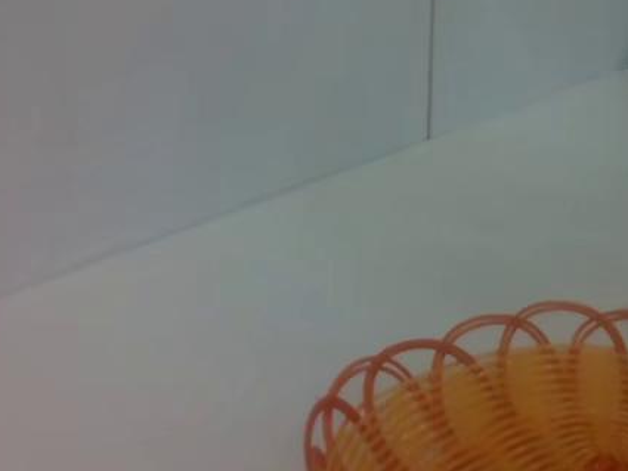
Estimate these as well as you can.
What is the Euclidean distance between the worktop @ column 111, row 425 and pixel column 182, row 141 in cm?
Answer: ~20.9 centimetres.
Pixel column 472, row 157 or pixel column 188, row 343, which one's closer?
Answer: Pixel column 188, row 343.
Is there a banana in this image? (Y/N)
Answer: N.
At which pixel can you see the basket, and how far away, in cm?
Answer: column 553, row 456, 33.1 centimetres
